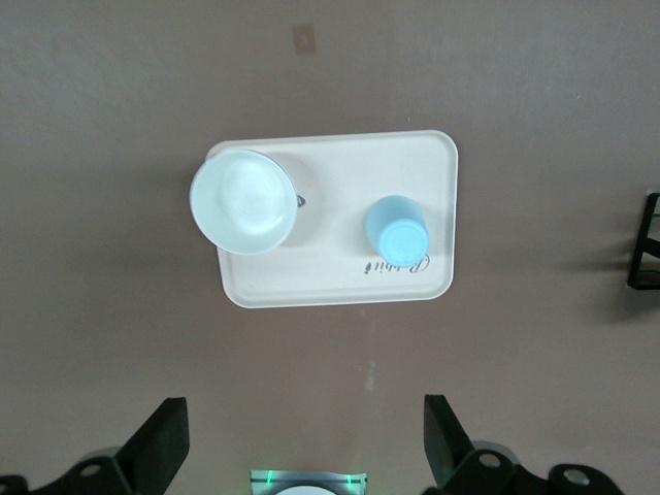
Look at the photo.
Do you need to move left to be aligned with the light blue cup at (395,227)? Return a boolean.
false
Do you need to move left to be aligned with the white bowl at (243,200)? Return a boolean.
true
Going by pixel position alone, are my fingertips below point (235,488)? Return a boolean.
False.
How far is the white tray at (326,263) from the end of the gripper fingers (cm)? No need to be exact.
Roughly 37 centimetres.
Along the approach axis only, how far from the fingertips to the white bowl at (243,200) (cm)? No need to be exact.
33 centimetres in the pointing direction.
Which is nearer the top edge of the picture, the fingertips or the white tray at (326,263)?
The white tray at (326,263) is nearer the top of the picture than the fingertips.
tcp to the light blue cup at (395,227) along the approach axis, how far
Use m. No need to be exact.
Close to 0.27 metres.
